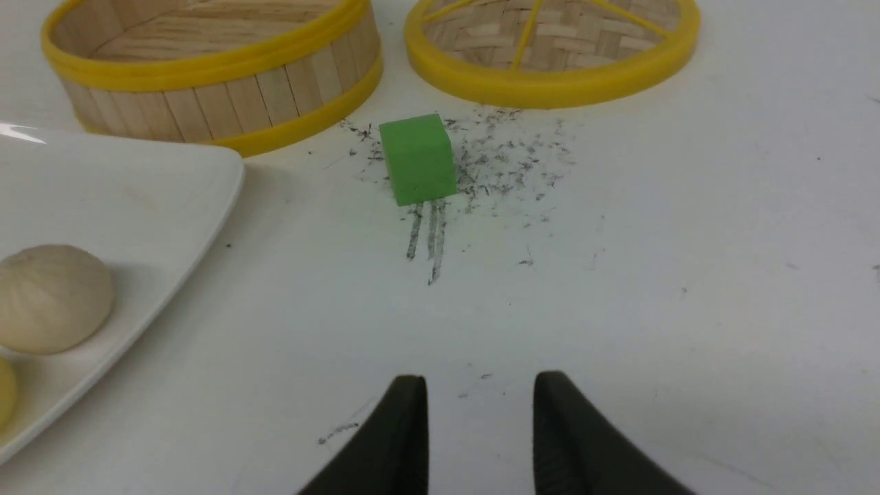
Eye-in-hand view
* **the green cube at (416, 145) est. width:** 3.6 cm
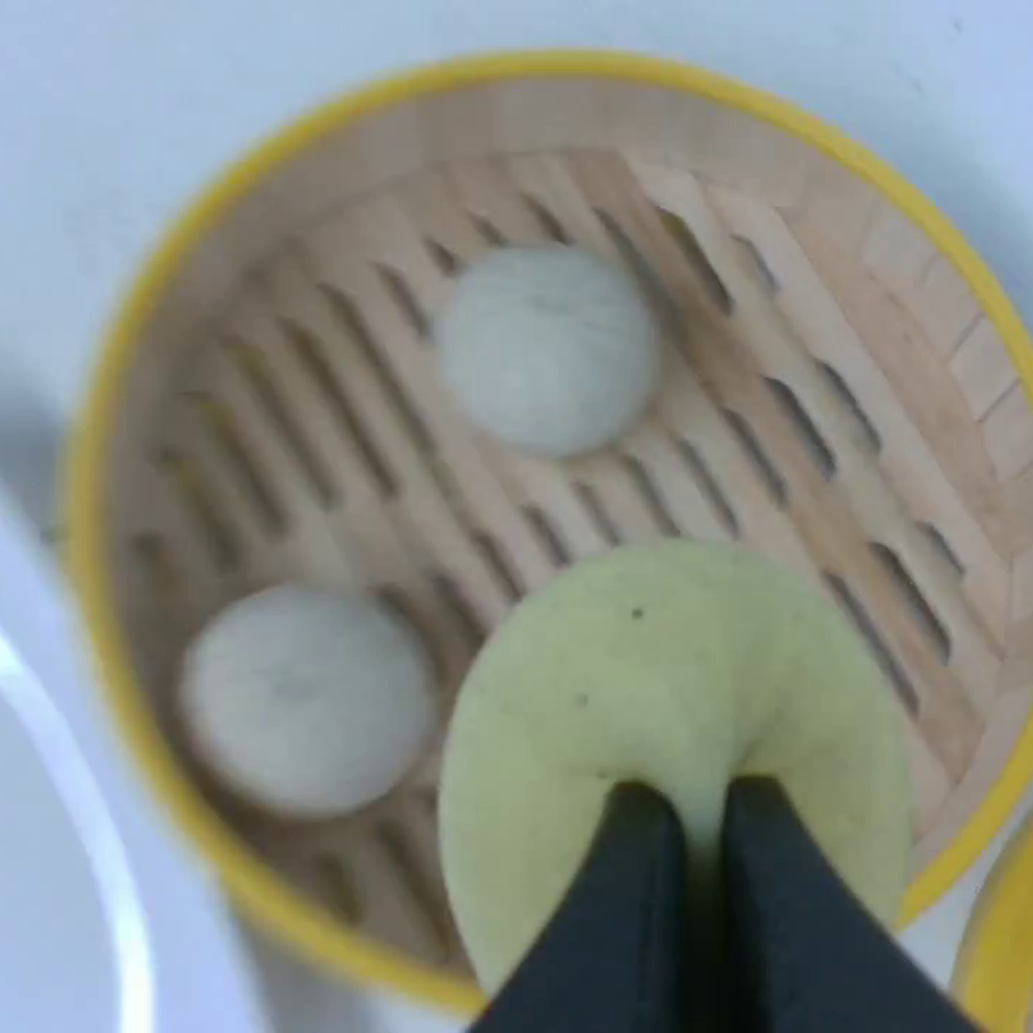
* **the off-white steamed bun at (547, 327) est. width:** 5.2 cm
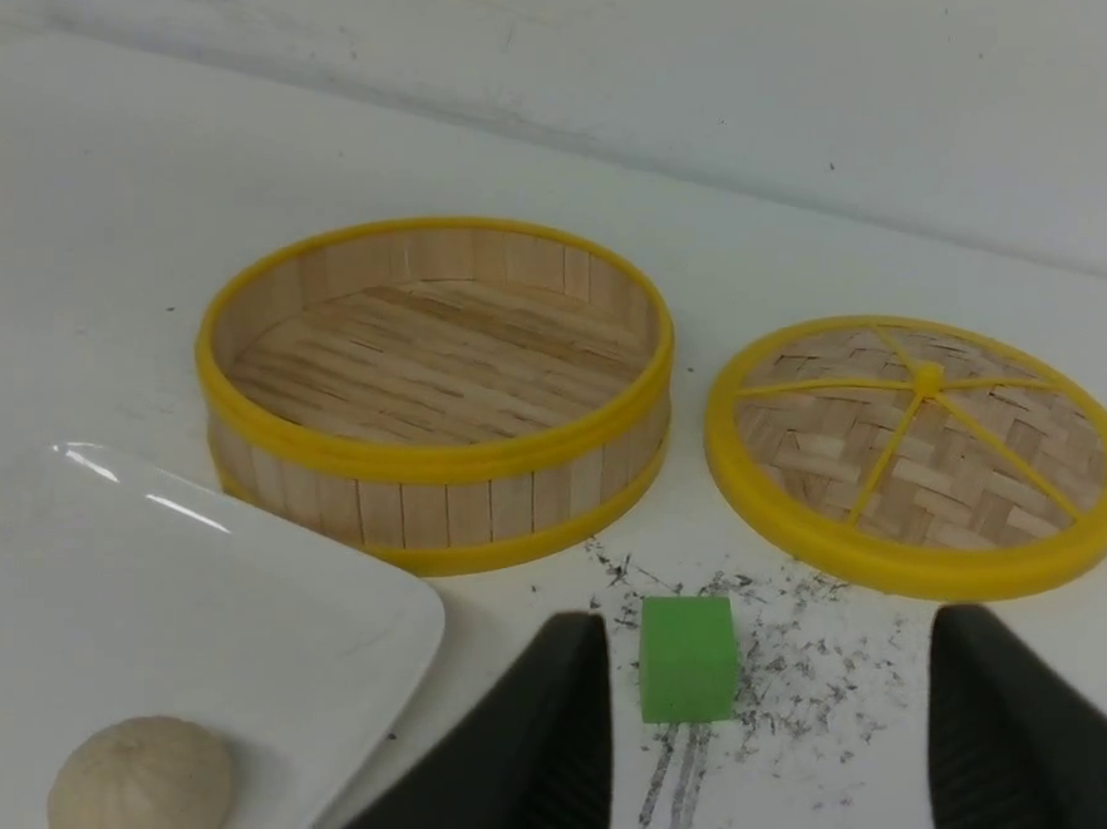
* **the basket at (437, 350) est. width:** 20.3 cm
